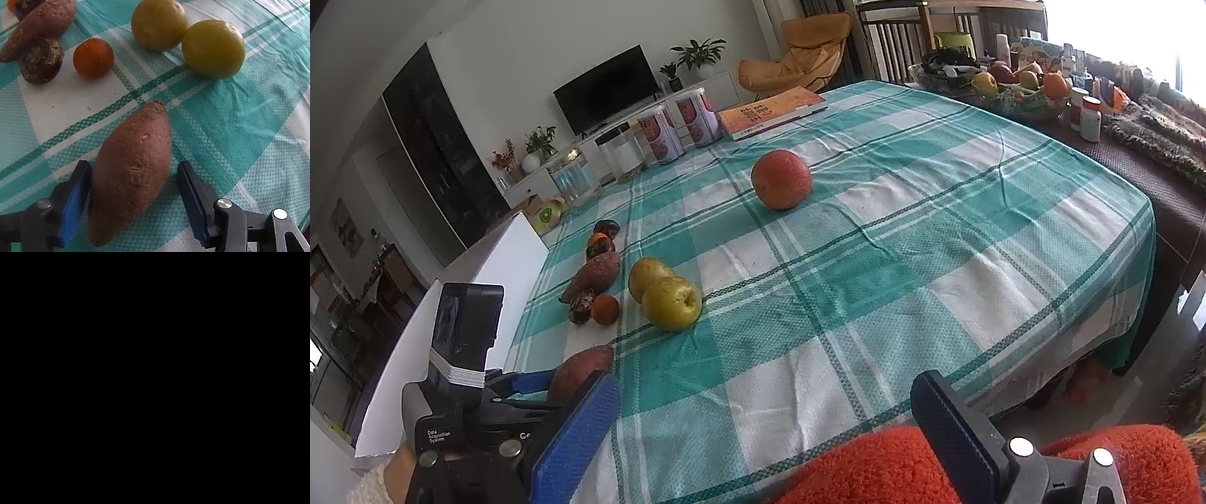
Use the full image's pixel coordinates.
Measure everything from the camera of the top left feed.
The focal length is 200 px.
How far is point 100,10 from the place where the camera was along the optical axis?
190 mm

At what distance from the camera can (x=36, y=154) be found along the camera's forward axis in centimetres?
12.2

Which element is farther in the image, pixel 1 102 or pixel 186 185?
pixel 1 102

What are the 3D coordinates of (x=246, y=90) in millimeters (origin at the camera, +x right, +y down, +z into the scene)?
(82, -30, 159)

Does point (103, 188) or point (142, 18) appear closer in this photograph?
point (103, 188)

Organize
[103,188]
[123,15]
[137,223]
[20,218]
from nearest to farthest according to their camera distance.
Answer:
[20,218]
[103,188]
[137,223]
[123,15]

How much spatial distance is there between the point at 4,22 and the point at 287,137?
35.3cm

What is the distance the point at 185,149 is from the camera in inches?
5.26

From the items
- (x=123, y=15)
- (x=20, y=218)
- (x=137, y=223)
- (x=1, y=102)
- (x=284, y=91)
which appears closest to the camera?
(x=20, y=218)

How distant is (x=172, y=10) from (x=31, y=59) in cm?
12.0

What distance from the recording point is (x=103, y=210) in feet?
0.29

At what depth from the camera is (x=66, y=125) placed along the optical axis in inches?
5.22

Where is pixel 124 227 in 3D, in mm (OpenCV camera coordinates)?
(-14, 50, 88)

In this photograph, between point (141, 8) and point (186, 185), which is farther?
point (141, 8)

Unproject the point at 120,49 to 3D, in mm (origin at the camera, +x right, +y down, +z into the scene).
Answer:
(-30, -68, 165)

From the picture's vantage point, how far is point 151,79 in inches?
6.08

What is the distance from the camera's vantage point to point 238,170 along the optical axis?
13.0 centimetres

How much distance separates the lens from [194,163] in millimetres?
130

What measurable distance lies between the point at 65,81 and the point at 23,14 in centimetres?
11.9

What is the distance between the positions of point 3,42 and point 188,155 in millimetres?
230

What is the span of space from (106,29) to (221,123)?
0.14 m

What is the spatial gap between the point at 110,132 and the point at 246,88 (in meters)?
0.12

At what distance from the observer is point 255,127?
146 mm
